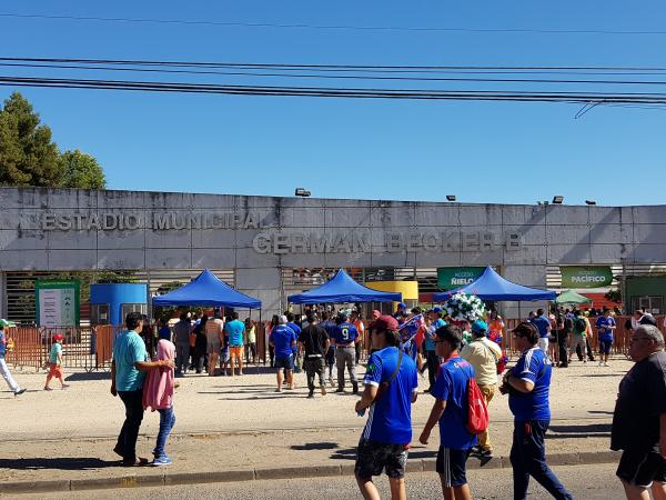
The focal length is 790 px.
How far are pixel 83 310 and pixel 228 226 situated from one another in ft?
26.9

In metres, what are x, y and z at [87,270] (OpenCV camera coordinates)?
(-9.47, 0.79, 30.42)

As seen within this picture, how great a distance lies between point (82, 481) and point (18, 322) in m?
23.4

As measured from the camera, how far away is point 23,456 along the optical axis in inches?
391

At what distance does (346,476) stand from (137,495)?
2.36 meters

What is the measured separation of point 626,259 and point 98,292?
21.0 meters

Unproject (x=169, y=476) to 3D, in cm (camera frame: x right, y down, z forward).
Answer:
(-182, 252, 880)

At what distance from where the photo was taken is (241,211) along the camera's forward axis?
3095cm

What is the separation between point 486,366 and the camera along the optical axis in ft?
31.1

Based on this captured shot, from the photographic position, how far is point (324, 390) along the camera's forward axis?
643 inches

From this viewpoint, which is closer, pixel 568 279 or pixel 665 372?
pixel 665 372

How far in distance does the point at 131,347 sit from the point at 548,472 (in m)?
4.97

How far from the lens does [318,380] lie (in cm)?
1950

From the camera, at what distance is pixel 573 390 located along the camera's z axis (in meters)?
16.6

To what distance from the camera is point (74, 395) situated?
56.5ft

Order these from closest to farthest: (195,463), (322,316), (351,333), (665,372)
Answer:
(665,372)
(195,463)
(351,333)
(322,316)

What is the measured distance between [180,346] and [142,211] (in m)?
10.2

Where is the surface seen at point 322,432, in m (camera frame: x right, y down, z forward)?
(-0.15, 2.62, 11.31)

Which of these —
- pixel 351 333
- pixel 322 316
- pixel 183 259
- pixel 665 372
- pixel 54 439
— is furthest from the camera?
pixel 183 259

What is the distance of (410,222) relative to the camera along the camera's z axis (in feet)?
104

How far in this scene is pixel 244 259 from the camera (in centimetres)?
3103

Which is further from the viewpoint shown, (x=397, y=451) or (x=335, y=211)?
(x=335, y=211)

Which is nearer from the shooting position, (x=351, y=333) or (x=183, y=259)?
(x=351, y=333)
